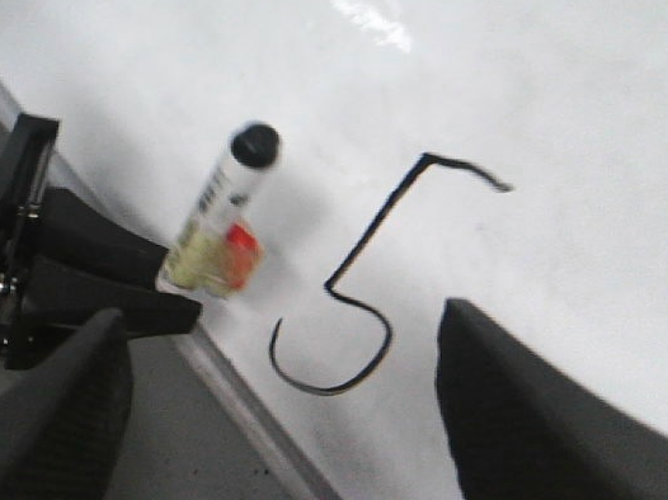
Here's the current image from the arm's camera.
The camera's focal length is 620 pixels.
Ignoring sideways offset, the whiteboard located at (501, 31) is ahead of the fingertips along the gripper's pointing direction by 12.7cm.
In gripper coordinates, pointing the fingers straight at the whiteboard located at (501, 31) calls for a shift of 7.8cm to the right and 4.3cm up.
